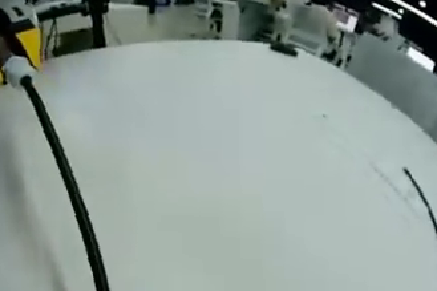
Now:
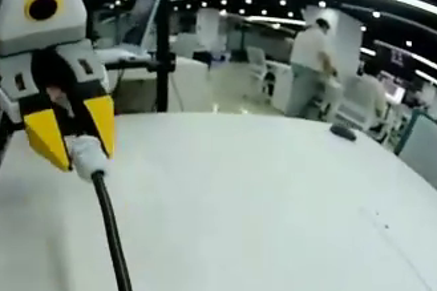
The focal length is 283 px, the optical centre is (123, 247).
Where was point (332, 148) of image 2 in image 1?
[275, 63]
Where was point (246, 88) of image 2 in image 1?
[193, 27]
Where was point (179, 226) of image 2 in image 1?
[116, 125]
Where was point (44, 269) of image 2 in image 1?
out of view
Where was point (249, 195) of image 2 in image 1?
[181, 97]
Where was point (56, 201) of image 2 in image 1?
[5, 129]
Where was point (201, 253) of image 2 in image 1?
[136, 141]
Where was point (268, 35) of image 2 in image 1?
out of view
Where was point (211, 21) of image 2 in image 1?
out of view
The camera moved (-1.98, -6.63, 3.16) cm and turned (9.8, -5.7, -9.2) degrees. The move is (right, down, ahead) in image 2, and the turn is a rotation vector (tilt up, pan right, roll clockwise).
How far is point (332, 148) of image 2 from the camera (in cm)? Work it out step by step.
Same point in image 1: (275, 63)
Lens distortion: too large to triangulate
Estimated depth ~ 52.8 cm
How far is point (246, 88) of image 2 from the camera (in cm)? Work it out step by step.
Same point in image 1: (193, 27)
Lens distortion: too large to triangulate
Estimated depth ~ 355.2 cm
